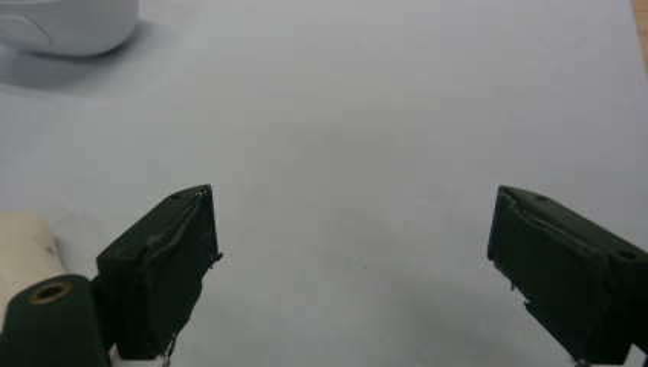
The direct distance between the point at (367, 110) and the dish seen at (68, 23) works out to 0.198 m.
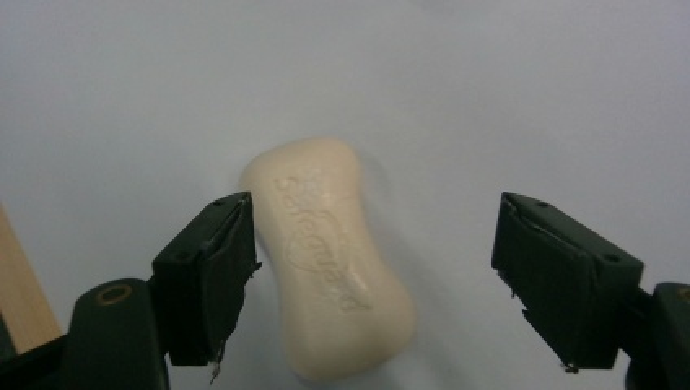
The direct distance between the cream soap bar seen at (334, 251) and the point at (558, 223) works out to 0.075 m.
